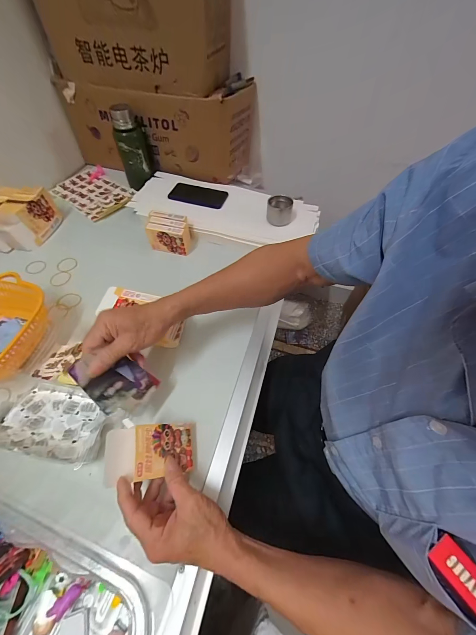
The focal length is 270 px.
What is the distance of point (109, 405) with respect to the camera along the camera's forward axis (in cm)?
37.1

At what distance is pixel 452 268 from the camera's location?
0.759 ft

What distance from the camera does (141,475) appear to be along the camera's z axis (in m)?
0.334

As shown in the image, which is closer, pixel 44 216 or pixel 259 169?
pixel 44 216

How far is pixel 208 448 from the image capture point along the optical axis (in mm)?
413

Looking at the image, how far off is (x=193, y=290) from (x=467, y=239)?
31.0 centimetres

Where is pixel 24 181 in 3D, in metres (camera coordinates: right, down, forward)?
(-0.770, -0.491, 0.960)

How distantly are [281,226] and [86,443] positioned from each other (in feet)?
2.044

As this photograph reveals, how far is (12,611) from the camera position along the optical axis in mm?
305

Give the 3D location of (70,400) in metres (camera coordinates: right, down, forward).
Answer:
(-0.282, 0.140, 0.446)

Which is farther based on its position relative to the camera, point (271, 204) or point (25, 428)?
point (271, 204)

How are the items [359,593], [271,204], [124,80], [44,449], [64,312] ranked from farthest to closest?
[124,80]
[271,204]
[64,312]
[44,449]
[359,593]

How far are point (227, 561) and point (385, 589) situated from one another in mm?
166

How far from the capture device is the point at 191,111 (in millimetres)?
740

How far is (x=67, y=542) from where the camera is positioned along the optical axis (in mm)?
252

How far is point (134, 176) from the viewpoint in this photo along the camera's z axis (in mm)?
864

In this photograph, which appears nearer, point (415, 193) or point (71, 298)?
point (415, 193)

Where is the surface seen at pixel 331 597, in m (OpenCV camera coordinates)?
(0.095, 0.285, 0.271)

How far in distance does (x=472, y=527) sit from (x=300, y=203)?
0.743 metres

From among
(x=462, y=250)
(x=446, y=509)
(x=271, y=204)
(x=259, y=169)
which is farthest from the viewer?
(x=259, y=169)

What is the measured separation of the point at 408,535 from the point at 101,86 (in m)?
1.159

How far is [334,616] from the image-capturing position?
0.855ft

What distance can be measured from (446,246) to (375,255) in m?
0.068
